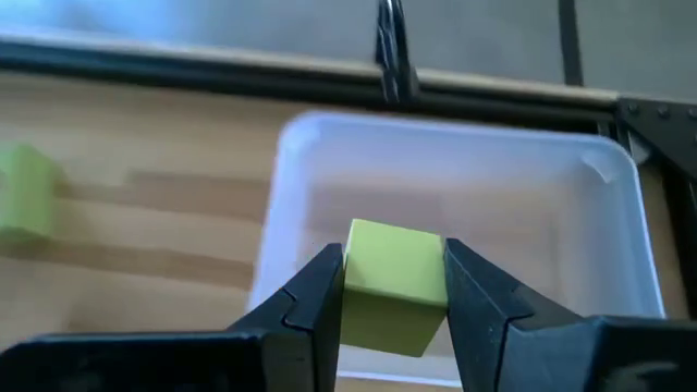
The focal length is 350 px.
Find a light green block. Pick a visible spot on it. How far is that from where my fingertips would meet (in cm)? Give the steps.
Where the fingertips would meet: pixel (388, 257), depth ~ 10.9 cm
Light green block: pixel (395, 297), depth ~ 8.9 cm
Forward = object depth - fingertip depth = 8.9 - 10.9 = -2.0 cm
Right of the fingertips ~ 0.0 cm
Down from the fingertips ~ 0.7 cm
Straight-line distance = sqrt(forward**2 + right**2 + down**2) = sqrt((-2.0)**2 + 0.0**2 + 0.7**2) = 2.1 cm
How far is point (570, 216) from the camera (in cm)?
24.2
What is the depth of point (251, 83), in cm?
26.6
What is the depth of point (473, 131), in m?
0.19
